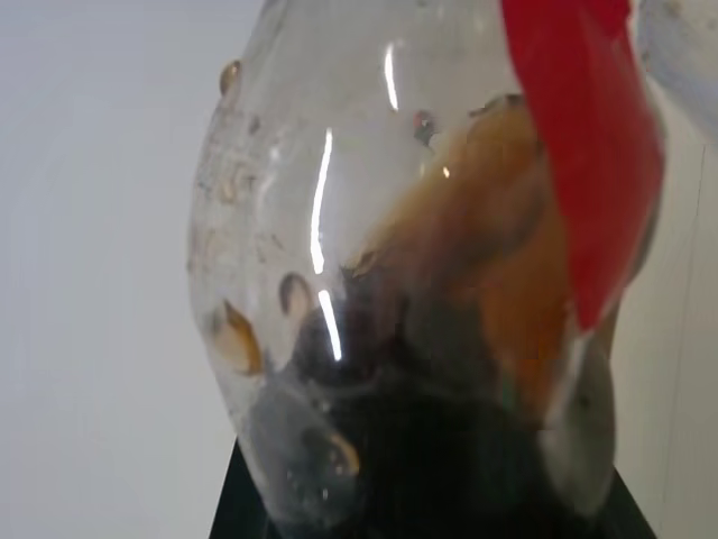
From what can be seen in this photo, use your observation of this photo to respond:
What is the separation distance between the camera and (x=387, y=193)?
18.6cm

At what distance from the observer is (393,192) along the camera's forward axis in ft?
0.610

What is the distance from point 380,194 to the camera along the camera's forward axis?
7.38 inches

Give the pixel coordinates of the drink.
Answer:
(449, 383)

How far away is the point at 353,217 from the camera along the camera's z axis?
0.613ft
